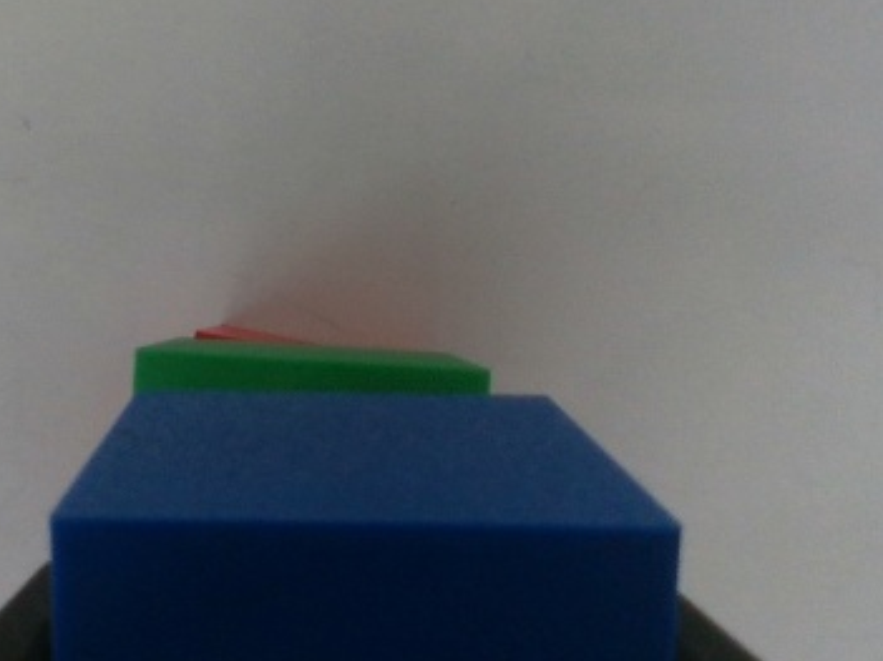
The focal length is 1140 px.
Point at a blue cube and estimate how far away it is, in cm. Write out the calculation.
Location: (355, 579)
Edges: (54, 598), (675, 598)
Apparent size = 675 - 54 = 621 px
Physical size ≈ 5.6 cm
Distance = focal length * physical size / apparent size = 1140 * 5.6 / 621 = 10.3 cm
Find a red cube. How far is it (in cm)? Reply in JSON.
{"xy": [252, 335], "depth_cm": 24.3}
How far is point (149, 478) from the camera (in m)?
0.112
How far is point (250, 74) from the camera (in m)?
0.251
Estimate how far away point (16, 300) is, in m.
0.253
